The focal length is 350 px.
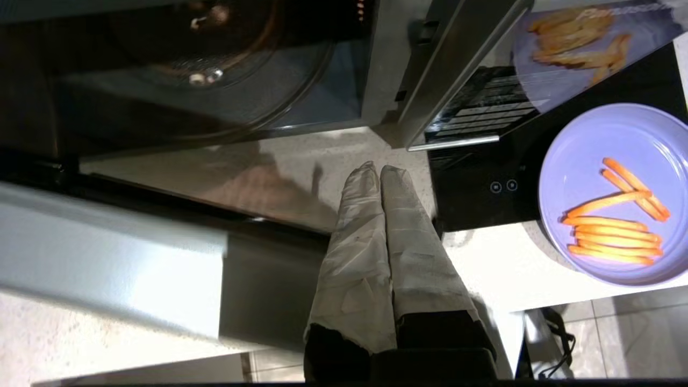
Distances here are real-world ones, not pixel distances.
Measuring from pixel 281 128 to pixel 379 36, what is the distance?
207 mm

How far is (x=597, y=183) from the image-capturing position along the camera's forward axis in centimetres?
39.7

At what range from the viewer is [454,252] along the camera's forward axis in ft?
1.32

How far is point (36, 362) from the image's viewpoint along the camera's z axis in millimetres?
392

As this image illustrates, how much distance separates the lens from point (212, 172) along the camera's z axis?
16.13 inches

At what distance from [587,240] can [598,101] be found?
16.7 centimetres

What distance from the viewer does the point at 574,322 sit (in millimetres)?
1176

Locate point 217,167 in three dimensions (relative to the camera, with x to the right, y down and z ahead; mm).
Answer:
(-148, -36, 410)

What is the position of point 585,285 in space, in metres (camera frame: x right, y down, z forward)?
(0.281, 0.101, 0.402)

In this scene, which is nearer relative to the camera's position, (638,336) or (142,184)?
(142,184)

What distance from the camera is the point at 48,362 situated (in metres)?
0.39

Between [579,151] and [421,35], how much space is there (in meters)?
0.31

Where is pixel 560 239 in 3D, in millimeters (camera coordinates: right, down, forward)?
(243, 46, 389)

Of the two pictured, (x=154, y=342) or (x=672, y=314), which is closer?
(x=154, y=342)

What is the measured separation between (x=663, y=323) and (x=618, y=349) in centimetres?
17.7

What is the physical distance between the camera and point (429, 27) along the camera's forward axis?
18.6 cm

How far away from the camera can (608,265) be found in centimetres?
38.5

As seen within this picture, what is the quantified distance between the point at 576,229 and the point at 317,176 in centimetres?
29.7

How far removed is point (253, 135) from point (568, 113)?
1.207ft

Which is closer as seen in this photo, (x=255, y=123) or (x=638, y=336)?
(x=255, y=123)

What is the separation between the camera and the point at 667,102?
0.41m
